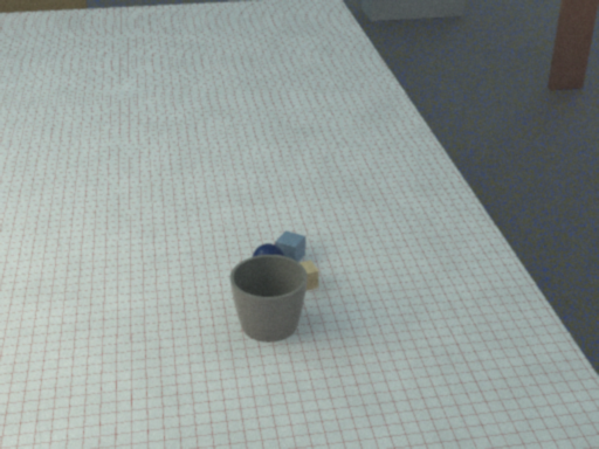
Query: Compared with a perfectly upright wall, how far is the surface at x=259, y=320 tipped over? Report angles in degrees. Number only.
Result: 10
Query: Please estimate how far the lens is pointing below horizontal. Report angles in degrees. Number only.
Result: 32
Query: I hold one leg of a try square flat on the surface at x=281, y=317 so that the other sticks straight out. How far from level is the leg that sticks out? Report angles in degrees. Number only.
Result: 9
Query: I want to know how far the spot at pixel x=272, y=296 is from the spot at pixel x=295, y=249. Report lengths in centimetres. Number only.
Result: 9.0
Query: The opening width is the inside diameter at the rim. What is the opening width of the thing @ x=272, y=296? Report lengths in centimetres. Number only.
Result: 7.7
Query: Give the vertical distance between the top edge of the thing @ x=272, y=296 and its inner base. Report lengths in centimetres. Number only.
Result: 6.2
